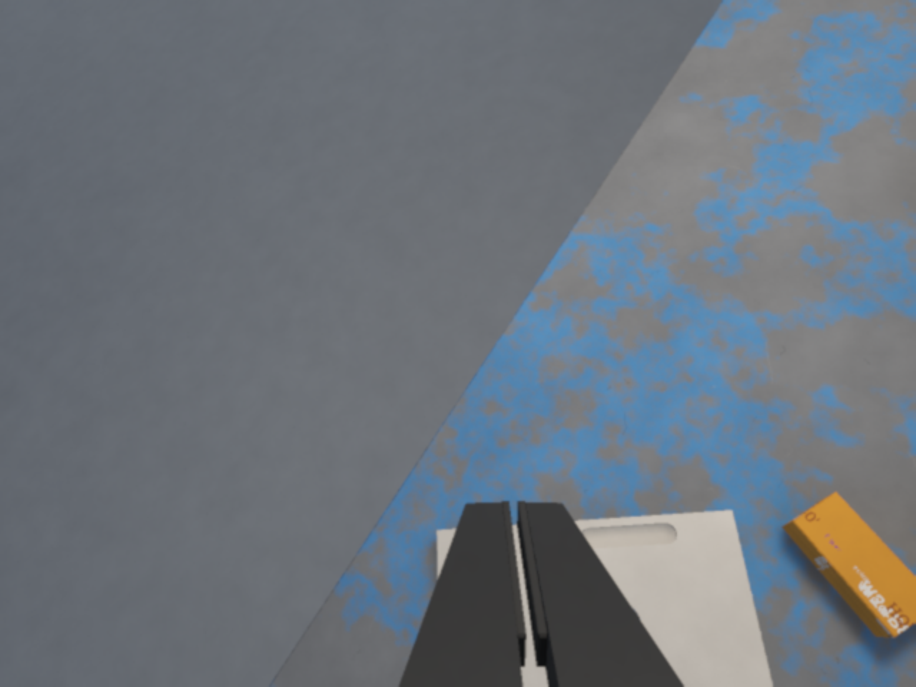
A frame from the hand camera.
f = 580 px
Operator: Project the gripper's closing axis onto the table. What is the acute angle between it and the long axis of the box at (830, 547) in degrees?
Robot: 60 degrees
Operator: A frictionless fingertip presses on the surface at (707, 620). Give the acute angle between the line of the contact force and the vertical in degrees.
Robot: 0 degrees
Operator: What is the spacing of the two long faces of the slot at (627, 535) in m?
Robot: 0.014 metres
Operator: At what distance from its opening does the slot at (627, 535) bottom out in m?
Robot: 0.005 metres
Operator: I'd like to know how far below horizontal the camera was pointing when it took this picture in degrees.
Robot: 61 degrees
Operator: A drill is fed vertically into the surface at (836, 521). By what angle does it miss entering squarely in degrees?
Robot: 0 degrees
